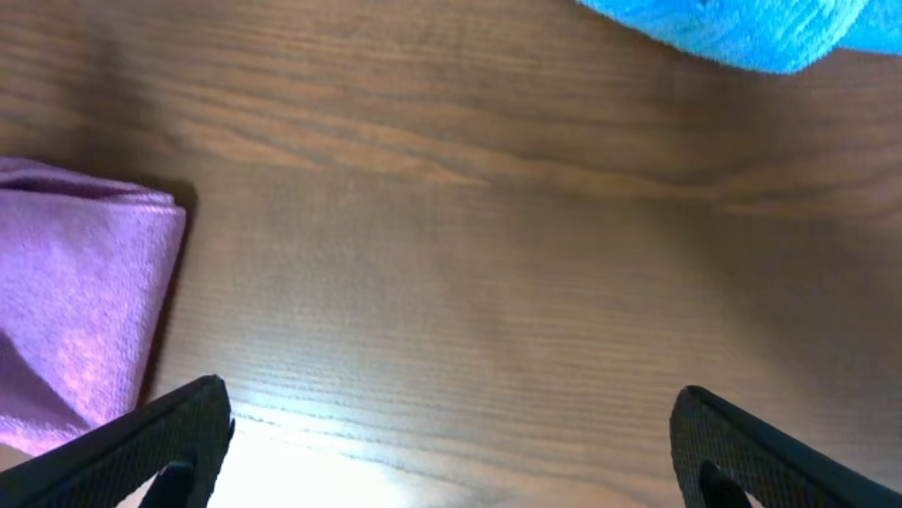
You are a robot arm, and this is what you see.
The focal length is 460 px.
[request] Is the cloth at x=89, y=227 left or right of the robot hand? Tell me briefly.
[reply] Left, as far as I can tell.
[request] fingertips to the cloth at x=89, y=227, forward component along the gripper's axis only? Tell me briefly.
[reply] 16.4 centimetres in the pointing direction.
